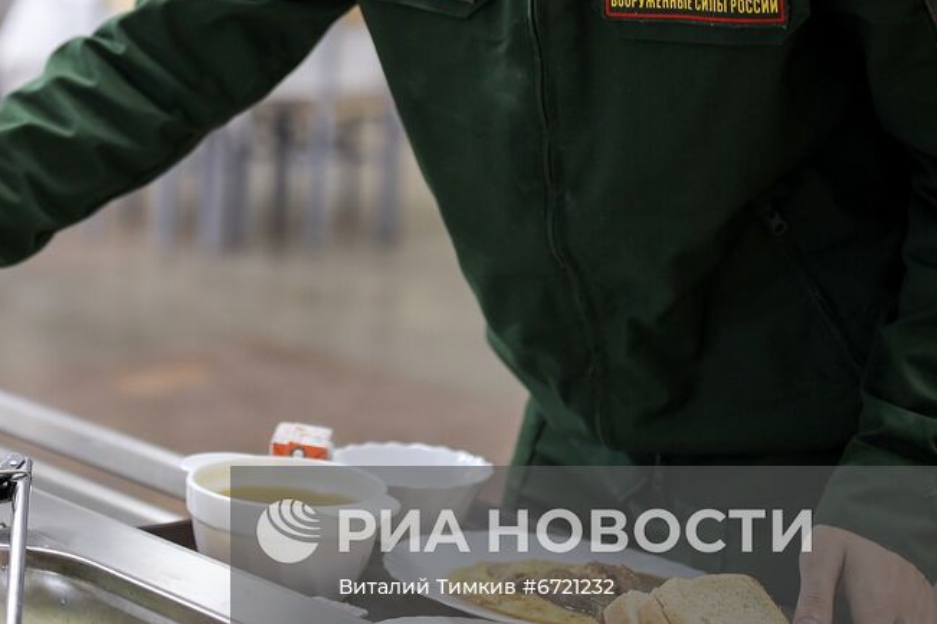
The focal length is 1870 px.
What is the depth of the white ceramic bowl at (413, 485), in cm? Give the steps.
Edge pixels: (333, 452), (492, 477)
True size: about 12.0 cm
Size in the image = sqrt((492 - 333)^2 + (477 - 452)^2) = 161 px
Depth = focal length * true size / size in the image = 1870 * 12.0 / 161 = 139.4 cm
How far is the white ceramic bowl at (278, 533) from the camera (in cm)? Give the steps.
Edge pixels: (185, 495), (376, 542)
True size: about 13.3 cm
Size in the image = sqrt((376 - 185)^2 + (542 - 495)^2) = 197 px
Depth = focal length * true size / size in the image = 1870 * 13.3 / 197 = 126.2 cm
